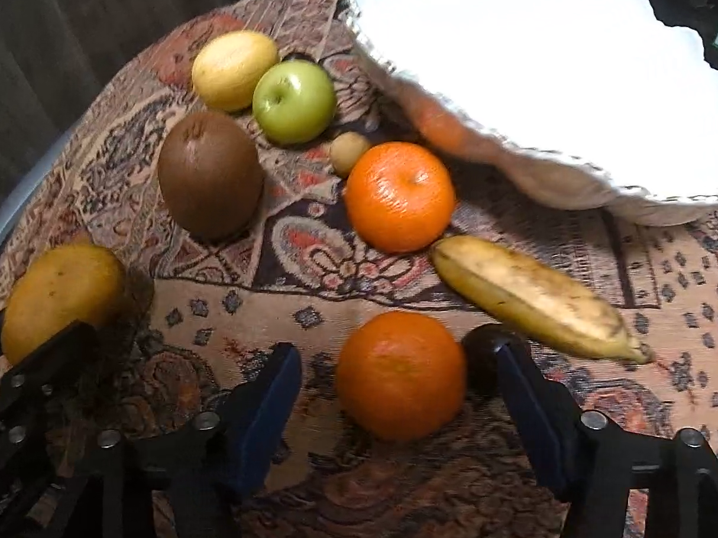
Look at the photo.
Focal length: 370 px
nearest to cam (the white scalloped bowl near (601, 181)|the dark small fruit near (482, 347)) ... The white scalloped bowl.
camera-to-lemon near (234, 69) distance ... 0.186 m.
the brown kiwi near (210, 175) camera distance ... 0.135 m.
